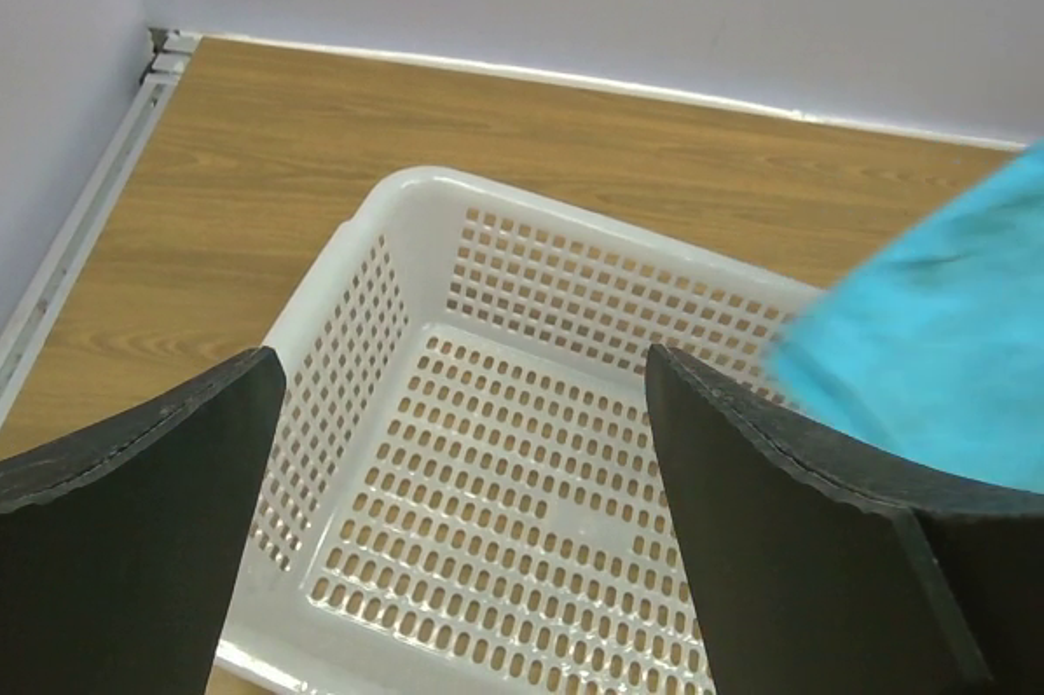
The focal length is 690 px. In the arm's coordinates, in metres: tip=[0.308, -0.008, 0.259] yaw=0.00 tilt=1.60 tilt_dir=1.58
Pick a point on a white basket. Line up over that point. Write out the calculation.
White basket: at (460, 536)
Spot straight below the gripper: (414, 641)
Gap right in the picture ≈ 0.022 m
Gap up in the picture ≈ 0.054 m
Picture right, in the arm's axes = (cos(yaw), sin(yaw)) = (cos(0.00), sin(0.00)) = (1.000, 0.000)
Picture up, in the arm's axes = (-sin(yaw), cos(yaw)) = (0.000, 1.000)
Move = gap right · picture right + gap up · picture up = 0.022 · (1.000, 0.000) + 0.054 · (0.000, 1.000) = (0.022, 0.054) m
Target = tip + move = (0.308, -0.008) + (0.022, 0.054) = (0.330, 0.046) m
Distance to move = √(0.022² + 0.054²) = 0.058 m
Lined up already (within 0.02 m)? 0.058 ≥ 0.02, so no
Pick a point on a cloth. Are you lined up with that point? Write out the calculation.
Cloth: at (917, 358)
Spot straight below the gripper: (414, 641)
Gap right in the picture ≈ 0.190 m
Gap up in the picture ≈ 0.070 m
Picture right, in the arm's axes = (cos(yaw), sin(yaw)) = (cos(0.00), sin(0.00)) = (1.000, 0.000)
Picture up, in the arm's axes = (-sin(yaw), cos(yaw)) = (0.000, 1.000)
Move = gap right · picture right + gap up · picture up = 0.190 · (1.000, 0.000) + 0.070 · (0.000, 1.000) = (0.190, 0.070) m
Target = tip + move = (0.308, -0.008) + (0.190, 0.070) = (0.498, 0.062) m
Distance to move = √(0.190² + 0.070²) = 0.202 m
Lined up (within 0.02 m)? 0.202 ≥ 0.02, so no
